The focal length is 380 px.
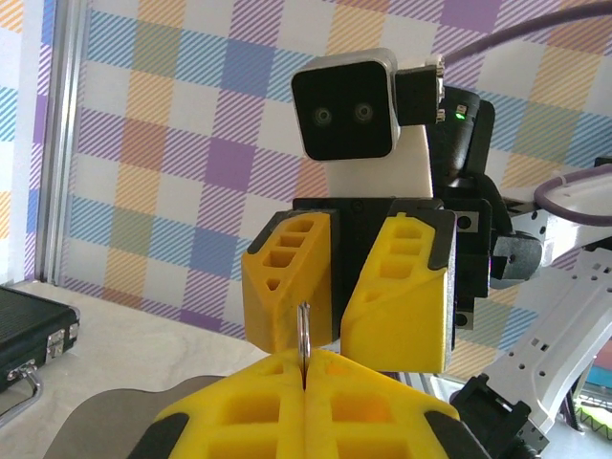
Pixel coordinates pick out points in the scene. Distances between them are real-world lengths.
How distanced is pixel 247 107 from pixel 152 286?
0.407m

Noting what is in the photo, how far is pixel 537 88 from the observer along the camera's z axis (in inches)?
24.21

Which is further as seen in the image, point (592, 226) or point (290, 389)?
point (592, 226)

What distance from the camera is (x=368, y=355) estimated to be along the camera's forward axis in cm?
10.1

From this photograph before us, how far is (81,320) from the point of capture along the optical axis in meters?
0.616

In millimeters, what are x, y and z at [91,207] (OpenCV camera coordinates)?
(-424, -48, 756)

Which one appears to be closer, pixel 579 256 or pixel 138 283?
pixel 579 256

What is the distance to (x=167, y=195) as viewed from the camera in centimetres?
73.3

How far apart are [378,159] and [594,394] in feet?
2.666

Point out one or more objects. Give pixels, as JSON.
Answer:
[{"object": "thin metal keyring", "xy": [304, 335]}]

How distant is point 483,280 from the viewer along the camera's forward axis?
0.168m

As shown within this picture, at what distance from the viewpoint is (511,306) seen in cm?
68.1

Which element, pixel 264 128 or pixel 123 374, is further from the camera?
pixel 264 128

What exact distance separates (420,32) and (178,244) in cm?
58.4

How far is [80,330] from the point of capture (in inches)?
23.16

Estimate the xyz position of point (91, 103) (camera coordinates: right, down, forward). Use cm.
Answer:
(-40.4, -24.5, 71.8)

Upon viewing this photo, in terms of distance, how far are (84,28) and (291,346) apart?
2.654 feet

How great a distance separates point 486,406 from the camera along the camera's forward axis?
0.379 m
